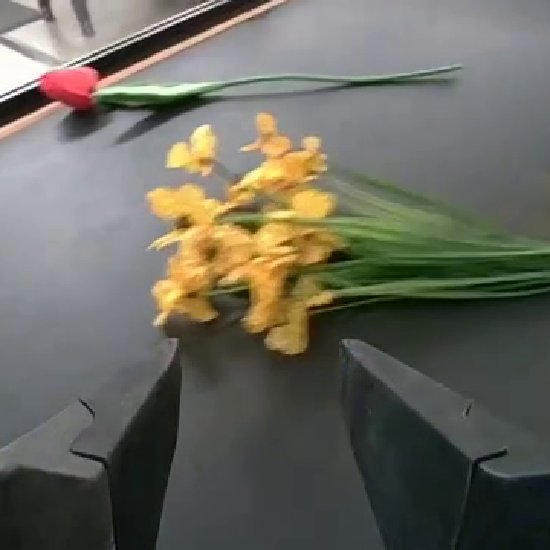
side offset from the jaws to the red tulip @ 69,84:
Left: 5 in
forward gap from the jaw tips along the gripper's pointing direction to the red tulip @ 69,84:
13 in
